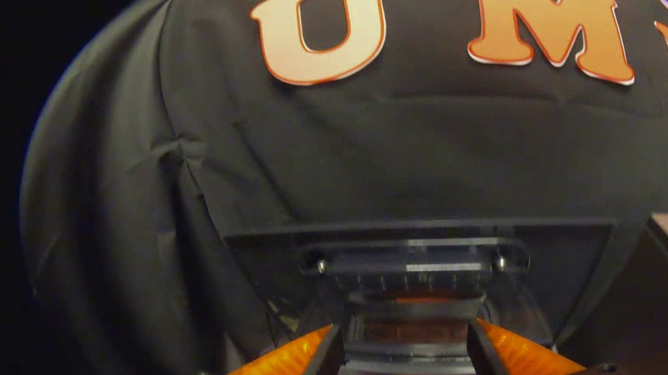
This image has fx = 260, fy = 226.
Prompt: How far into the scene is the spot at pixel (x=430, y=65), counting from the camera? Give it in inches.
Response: 16 in

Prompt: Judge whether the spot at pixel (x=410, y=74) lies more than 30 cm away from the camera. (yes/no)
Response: yes

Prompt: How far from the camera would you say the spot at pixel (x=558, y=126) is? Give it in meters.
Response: 0.36 m

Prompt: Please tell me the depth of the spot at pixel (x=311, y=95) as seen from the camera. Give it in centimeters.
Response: 53 cm

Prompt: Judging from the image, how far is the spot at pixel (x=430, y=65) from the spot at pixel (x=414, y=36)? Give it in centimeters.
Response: 7 cm

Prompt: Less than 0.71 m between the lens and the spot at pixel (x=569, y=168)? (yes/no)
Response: yes

